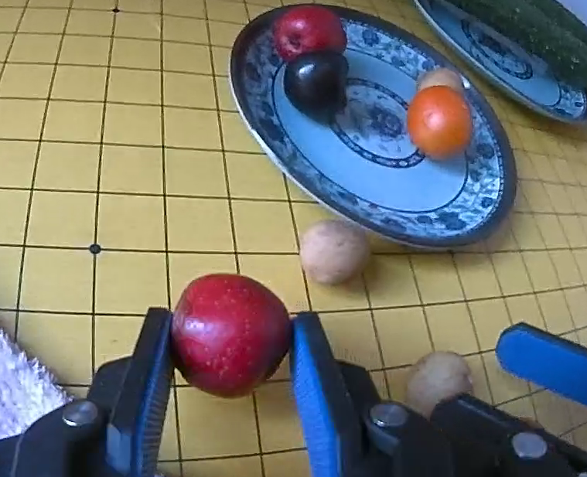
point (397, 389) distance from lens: 15.6 cm.
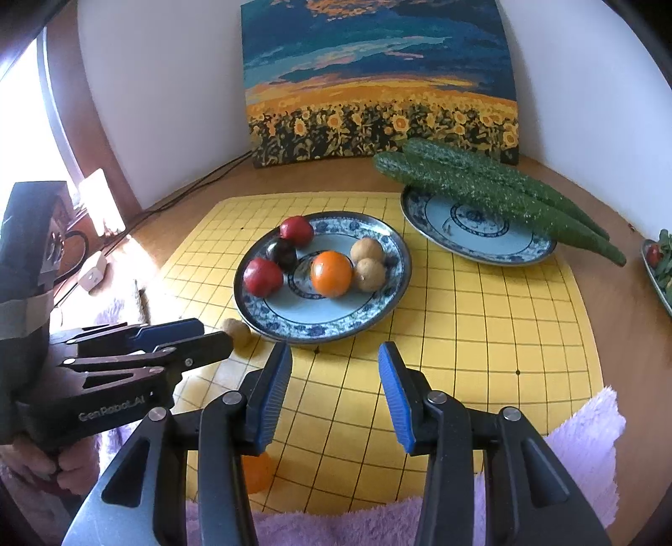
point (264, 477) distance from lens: 10.8 cm.
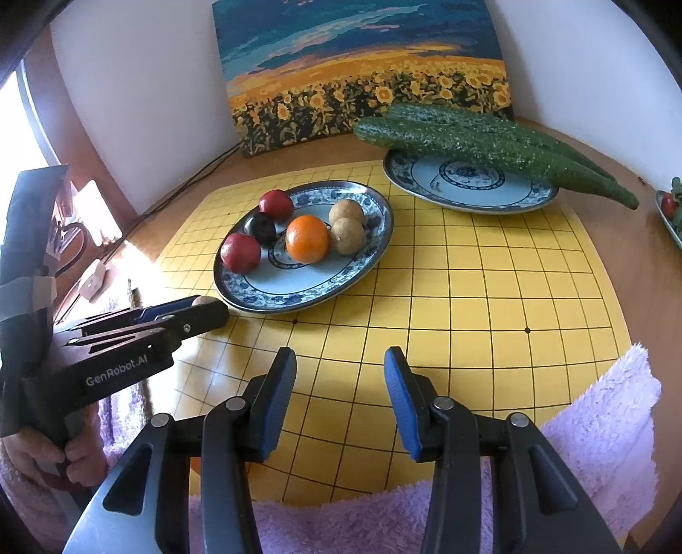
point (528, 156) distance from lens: 15.2 cm.
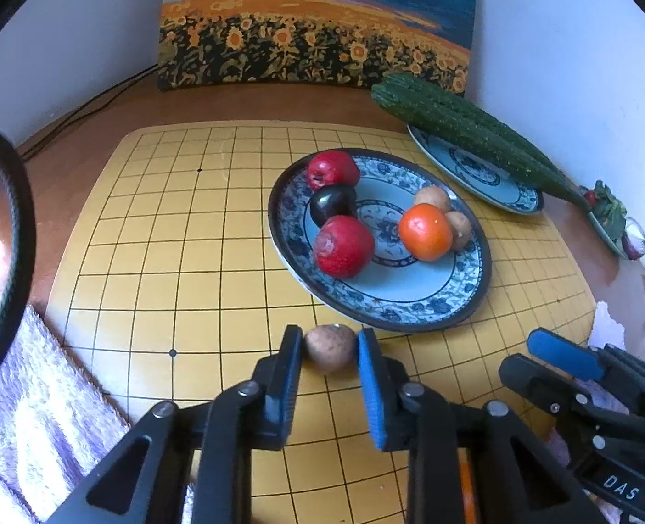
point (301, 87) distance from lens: 32.1 cm.
